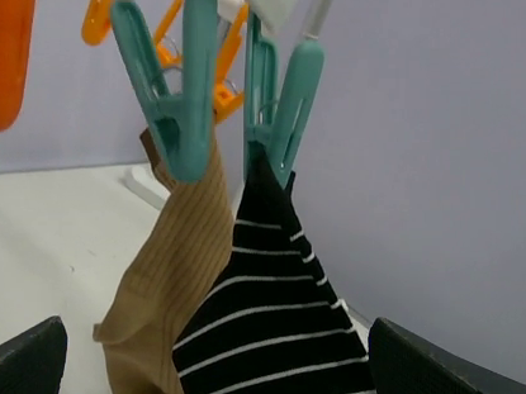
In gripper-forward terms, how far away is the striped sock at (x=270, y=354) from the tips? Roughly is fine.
10 millimetres

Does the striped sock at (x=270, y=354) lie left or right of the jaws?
right

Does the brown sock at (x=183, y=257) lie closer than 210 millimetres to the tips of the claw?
yes

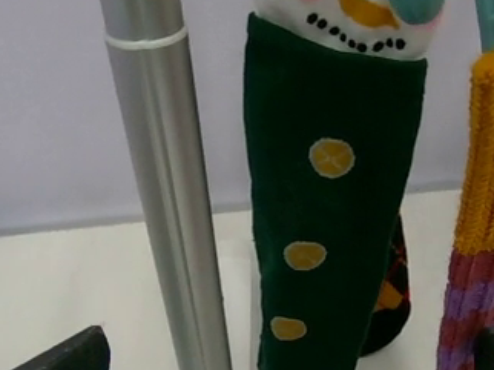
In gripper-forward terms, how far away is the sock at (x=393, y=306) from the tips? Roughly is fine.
144 millimetres

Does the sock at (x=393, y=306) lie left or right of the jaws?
right

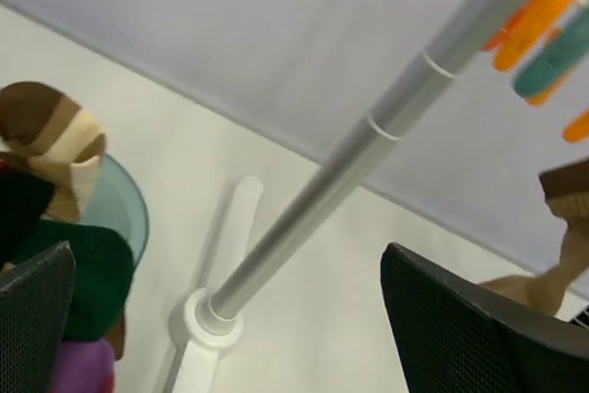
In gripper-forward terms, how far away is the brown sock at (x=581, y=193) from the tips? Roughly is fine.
187 millimetres

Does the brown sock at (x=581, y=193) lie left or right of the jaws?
right

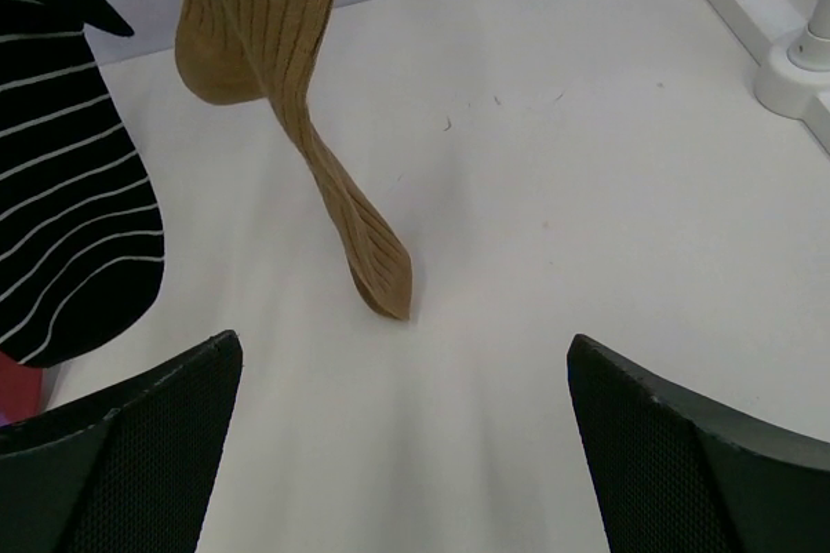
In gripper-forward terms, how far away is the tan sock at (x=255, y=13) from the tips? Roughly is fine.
95 millimetres

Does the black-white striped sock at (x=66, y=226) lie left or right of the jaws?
left

